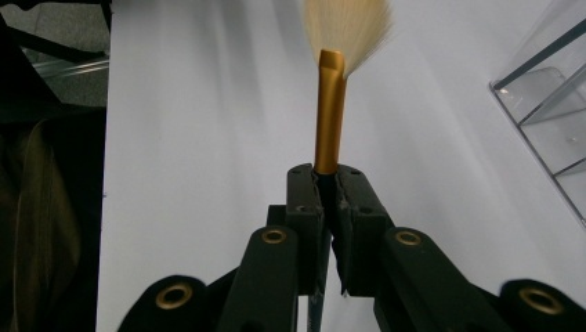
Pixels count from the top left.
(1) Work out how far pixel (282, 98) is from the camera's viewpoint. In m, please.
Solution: That's 0.244 metres.
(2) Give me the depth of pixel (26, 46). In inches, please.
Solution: I'd say 42.9 inches.
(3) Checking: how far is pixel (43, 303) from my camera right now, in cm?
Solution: It's 27.6 centimetres away.
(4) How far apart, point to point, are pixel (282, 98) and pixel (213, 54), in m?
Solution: Approximately 0.084 metres.
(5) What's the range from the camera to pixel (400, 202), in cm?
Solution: The depth is 20.0 centimetres.
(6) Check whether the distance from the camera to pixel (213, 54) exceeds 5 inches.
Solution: Yep.
